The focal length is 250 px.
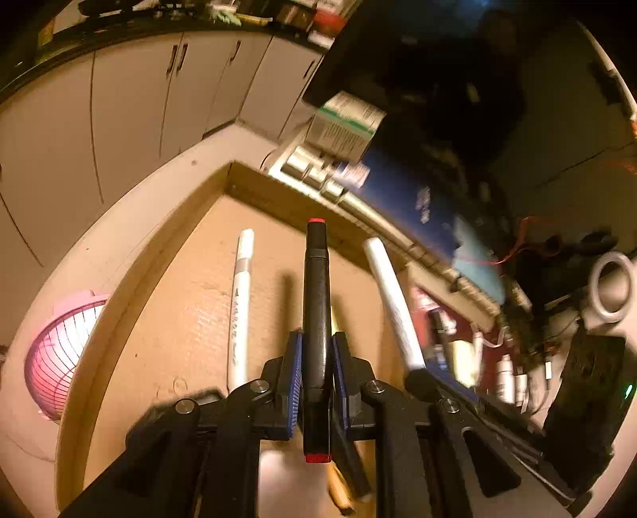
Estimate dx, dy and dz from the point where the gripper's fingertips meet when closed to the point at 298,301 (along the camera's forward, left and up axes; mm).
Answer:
(67, 13, 13)

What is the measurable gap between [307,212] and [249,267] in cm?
7.9

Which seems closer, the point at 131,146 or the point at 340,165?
the point at 340,165

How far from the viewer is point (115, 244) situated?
0.76m

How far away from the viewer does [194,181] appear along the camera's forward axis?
1084mm

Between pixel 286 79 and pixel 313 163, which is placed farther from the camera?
pixel 286 79

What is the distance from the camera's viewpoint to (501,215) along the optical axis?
0.33m

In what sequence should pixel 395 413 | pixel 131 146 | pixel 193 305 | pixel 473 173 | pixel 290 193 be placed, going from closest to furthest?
pixel 395 413 < pixel 193 305 < pixel 290 193 < pixel 473 173 < pixel 131 146

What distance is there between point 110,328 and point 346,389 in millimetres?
128

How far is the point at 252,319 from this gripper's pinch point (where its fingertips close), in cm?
6.0

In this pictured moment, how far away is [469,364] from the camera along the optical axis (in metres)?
0.25

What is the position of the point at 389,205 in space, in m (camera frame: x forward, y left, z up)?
(0.275, -0.089, 0.082)

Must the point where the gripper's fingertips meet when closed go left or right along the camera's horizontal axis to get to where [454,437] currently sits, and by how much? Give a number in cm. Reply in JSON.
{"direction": "right", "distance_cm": 3.9}

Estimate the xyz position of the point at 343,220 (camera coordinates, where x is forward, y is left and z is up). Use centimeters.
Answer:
(22.3, -2.7, 4.9)

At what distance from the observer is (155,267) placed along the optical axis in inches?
5.47

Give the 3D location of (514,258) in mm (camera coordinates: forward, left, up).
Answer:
(386, -416, 32)

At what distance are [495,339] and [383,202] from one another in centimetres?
33.7

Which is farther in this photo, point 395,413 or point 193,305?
point 193,305

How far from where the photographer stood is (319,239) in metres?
0.15

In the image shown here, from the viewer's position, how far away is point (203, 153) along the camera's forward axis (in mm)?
1197

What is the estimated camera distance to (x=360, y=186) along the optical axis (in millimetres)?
266

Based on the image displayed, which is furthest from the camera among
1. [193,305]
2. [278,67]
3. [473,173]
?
[278,67]

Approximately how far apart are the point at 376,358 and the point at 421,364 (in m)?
0.08

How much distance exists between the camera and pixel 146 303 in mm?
137

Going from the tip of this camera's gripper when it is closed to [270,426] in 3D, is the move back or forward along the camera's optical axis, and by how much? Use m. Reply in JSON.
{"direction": "back", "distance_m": 0.068}

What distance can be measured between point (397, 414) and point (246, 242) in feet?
0.53

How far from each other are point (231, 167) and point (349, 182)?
0.13m
